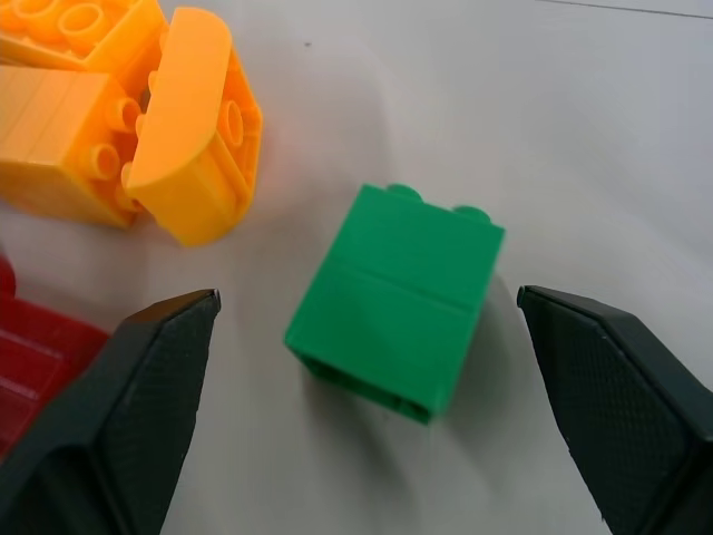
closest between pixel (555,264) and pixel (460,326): pixel (460,326)
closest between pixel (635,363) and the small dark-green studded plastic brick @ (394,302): pixel (635,363)
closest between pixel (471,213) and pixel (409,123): pixel (471,213)
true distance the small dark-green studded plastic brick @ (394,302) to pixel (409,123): 71 mm
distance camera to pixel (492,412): 94 mm
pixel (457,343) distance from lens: 81 mm
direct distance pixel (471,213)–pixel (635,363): 47 mm
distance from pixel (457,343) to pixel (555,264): 45 mm
